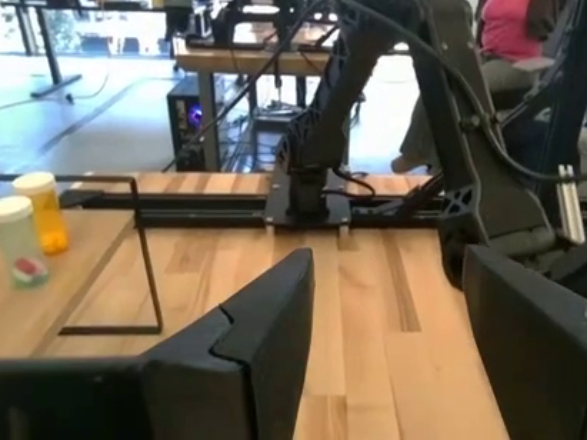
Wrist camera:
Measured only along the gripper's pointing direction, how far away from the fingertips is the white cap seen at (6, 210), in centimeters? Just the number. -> 18.3
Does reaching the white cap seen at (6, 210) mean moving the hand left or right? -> left
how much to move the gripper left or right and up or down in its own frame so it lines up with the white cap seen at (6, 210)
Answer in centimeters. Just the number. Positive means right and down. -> [-23.6, 6.3]
